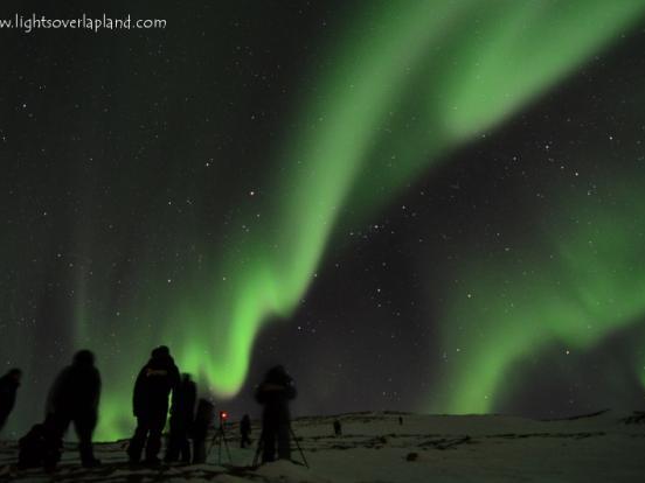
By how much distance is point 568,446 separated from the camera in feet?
51.9

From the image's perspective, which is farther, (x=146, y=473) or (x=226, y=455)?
(x=226, y=455)

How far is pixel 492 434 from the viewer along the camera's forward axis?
29.2 m

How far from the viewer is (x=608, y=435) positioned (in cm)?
2064

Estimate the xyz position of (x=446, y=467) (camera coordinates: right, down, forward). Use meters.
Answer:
(2.81, 5.13, 10.71)

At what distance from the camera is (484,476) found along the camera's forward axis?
9.03m

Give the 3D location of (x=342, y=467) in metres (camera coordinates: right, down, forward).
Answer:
(0.45, 4.95, 10.37)

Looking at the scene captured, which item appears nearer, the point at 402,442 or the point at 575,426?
the point at 402,442

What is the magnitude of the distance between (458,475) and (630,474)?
3.06 metres

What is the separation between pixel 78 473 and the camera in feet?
20.3

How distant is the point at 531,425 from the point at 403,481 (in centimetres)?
3622

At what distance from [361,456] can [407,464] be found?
2622 mm

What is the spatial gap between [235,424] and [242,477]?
47.9 m

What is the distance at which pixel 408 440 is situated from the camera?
22692 mm

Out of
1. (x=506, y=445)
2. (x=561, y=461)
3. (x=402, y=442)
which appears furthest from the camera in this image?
(x=402, y=442)

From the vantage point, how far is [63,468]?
6.58m

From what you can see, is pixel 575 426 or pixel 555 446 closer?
pixel 555 446

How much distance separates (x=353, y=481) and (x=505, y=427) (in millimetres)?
33160

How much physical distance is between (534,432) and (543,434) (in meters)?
4.59

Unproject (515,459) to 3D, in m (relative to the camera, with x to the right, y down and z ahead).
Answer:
(4.97, 5.63, 12.19)

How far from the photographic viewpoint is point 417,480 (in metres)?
8.55

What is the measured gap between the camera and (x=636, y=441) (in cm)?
1631

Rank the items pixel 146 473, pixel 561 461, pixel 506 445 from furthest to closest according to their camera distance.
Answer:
pixel 506 445 > pixel 561 461 > pixel 146 473
